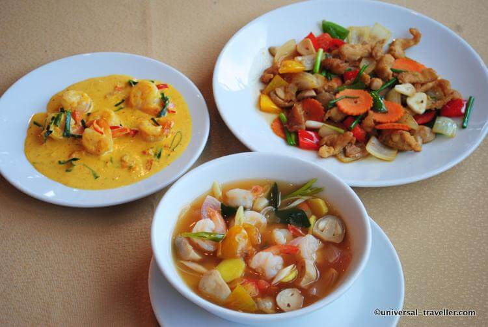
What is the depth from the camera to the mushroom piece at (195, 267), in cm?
44.0
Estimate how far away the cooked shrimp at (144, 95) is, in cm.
60.3
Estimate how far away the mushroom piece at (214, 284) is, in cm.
42.1
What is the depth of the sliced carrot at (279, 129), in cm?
59.8
